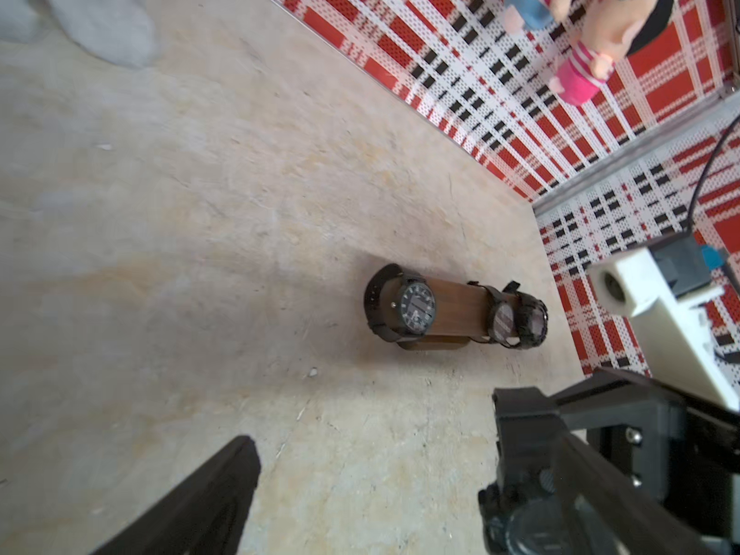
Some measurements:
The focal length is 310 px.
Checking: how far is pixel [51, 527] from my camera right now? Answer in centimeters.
17.1 cm
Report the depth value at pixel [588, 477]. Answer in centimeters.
7.1 cm
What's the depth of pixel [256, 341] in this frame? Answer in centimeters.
26.0 cm
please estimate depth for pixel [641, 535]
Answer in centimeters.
5.5 cm
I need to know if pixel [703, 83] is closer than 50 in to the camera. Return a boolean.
true
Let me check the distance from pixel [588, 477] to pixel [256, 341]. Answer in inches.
9.3 in
